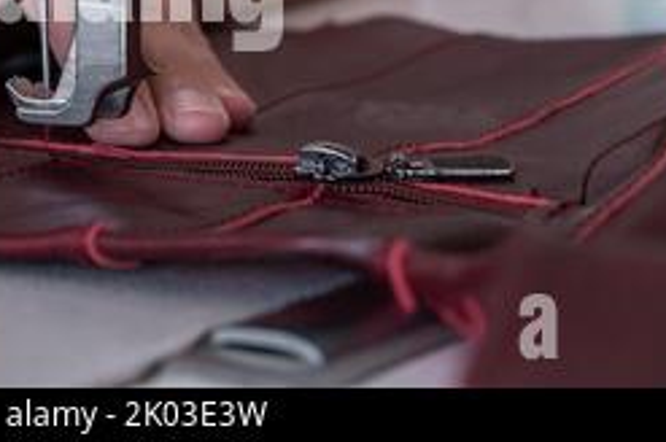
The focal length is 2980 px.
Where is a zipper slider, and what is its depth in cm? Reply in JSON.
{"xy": [395, 165], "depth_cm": 59.3}
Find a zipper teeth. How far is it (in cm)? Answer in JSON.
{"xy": [297, 179], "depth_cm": 59.3}
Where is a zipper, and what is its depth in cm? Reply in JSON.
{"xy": [327, 173], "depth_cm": 59.0}
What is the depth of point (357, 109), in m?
0.66
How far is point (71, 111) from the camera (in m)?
0.61
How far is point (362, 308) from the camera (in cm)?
52.8
